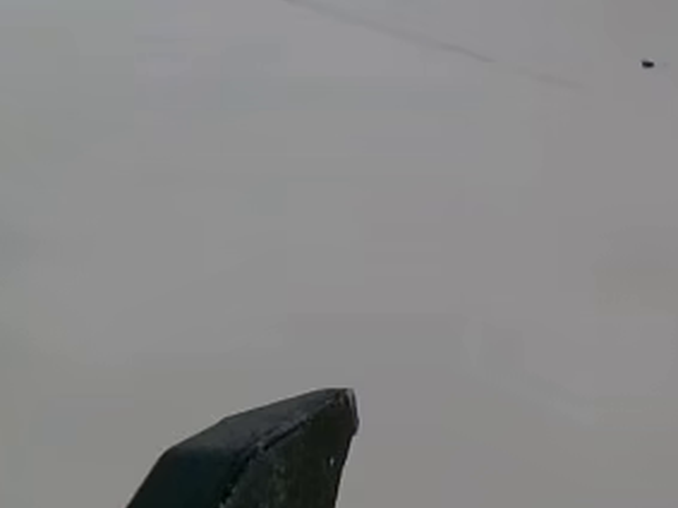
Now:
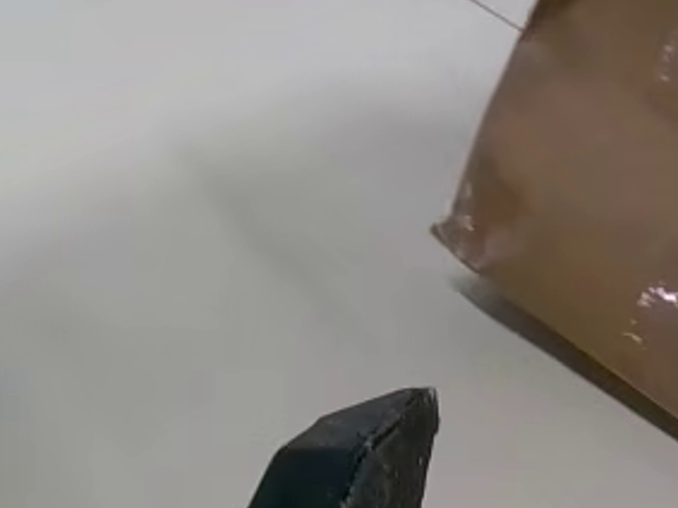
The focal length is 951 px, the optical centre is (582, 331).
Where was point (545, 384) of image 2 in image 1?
[145, 202]
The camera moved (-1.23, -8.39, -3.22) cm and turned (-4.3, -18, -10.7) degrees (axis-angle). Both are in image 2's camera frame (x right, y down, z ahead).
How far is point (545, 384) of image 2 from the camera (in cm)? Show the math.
In image 1: (145, 202)
Lens distortion: small
Corrected for the turn = (145, 202) rotated by (4.3, 18, 10.7) degrees = (500, 95)
Shift in y = 95 - 384 = -289 px
Pixels from centre = 95 - 331 = -236 px
Depth = (focal length * move down - pixels from centre * move ahead) / shift = (951 * (-8.39) - (-236) * (-3.22)) / (-289) = (-7978.89 - 759.92) / (-289) = -8738.81 / (-289) = 30.2 cm
